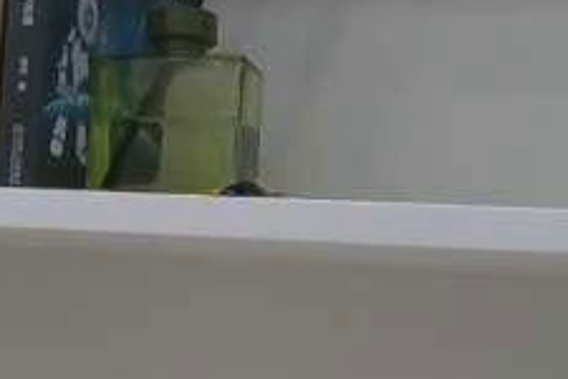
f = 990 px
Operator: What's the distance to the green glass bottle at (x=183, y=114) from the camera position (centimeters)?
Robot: 54 cm.
